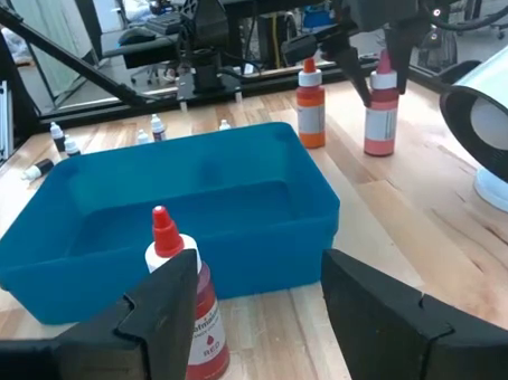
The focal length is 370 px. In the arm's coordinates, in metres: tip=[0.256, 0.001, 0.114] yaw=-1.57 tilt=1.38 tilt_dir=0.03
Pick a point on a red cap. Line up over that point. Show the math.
Red cap: pixel (168, 238)
Going straight down, the gripper lands: below the image
Gap right in the image ≈ -0.038 m
Gap up in the image ≈ 0.046 m
Image right, in the arm's axes = (cos(yaw), sin(yaw)) = (cos(-1.57), sin(-1.57)) = (0.001, -1.000)
Image up, in the arm's axes = (-sin(yaw), cos(yaw)) = (1.000, 0.001)
Move = gap right × image right + gap up × image up = -0.038 × (0.001, -1.000) + 0.046 × (1.000, 0.001) = (0.046, 0.038) m
Target = tip + move = (0.256, 0.001) + (0.046, 0.038) = (0.302, 0.039) m
Distance to move = √(0.046² + 0.038²) = 0.060 m
Lined up before the move (within 0.02 m)? 0.060 ≥ 0.02, so no
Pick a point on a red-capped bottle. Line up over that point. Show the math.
Red-capped bottle: pixel (207, 364)
Going straight down, the gripper lands: below the image
Gap right in the image ≈ -0.032 m
Gap up in the image ≈ 0.048 m
Image right, in the arm's axes = (cos(yaw), sin(yaw)) = (cos(-1.57), sin(-1.57)) = (0.001, -1.000)
Image up, in the arm's axes = (-sin(yaw), cos(yaw)) = (1.000, 0.001)
Move = gap right × image right + gap up × image up = -0.032 × (0.001, -1.000) + 0.048 × (1.000, 0.001) = (0.048, 0.032) m
Target = tip + move = (0.256, 0.001) + (0.048, 0.032) = (0.304, 0.033) m
Distance to move = √(0.048² + 0.032²) = 0.058 m
Lined up before the move (within 0.02 m)? 0.058 ≥ 0.02, so no
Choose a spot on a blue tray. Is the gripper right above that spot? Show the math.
Blue tray: pixel (237, 182)
Going straight down, the gripper lands: below the image
Gap right in the image ≈ -0.009 m
Gap up in the image ≈ 0.286 m
Image right, in the arm's axes = (cos(yaw), sin(yaw)) = (cos(-1.57), sin(-1.57)) = (0.001, -1.000)
Image up, in the arm's axes = (-sin(yaw), cos(yaw)) = (1.000, 0.001)
Move = gap right × image right + gap up × image up = -0.009 × (0.001, -1.000) + 0.286 × (1.000, 0.001) = (0.286, 0.009) m
Target = tip + move = (0.256, 0.001) + (0.286, 0.009) = (0.542, 0.010) m
Distance to move = √(0.286² + 0.009²) = 0.286 m
Lined up (within 0.02 m)? 0.286 ≥ 0.02, so no
